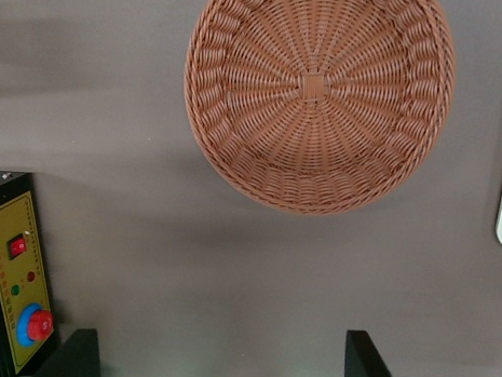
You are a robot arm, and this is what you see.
How should I move — left/right, up/down — so the gripper aims at the basket located at <320, 72>? Answer in a sentence.
Answer: Adjust 8.9 cm right and 14.7 cm up.
What's the approach-axis offset to the basket located at <320, 72> from the fingertips? Tell me briefly.
Answer: Around 35.7 cm forward.
